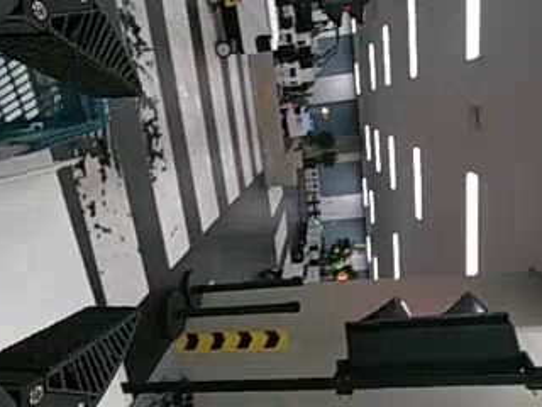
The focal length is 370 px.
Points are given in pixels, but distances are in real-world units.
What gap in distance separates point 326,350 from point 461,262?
2.838m

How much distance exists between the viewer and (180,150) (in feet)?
9.645

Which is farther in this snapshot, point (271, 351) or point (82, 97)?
point (271, 351)

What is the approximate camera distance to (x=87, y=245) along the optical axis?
174.4 centimetres

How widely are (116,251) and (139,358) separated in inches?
25.49

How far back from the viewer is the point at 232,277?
4129mm

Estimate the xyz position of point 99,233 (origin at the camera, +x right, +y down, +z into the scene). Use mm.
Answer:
(-853, 148, 1836)

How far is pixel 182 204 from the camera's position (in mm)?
2879

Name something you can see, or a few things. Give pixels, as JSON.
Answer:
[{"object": "basket", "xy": [46, 128]}]

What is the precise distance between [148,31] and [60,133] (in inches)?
100.23

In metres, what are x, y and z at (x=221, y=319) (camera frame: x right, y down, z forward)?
(-0.361, 0.842, 2.668)

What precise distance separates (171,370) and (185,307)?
42.3 cm

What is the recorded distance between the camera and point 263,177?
6.454 meters

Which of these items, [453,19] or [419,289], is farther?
[453,19]

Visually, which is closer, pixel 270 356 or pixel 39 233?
pixel 39 233

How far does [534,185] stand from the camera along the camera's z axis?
273.9 centimetres

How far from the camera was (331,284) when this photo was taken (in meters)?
3.097

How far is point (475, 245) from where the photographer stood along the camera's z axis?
3950 mm
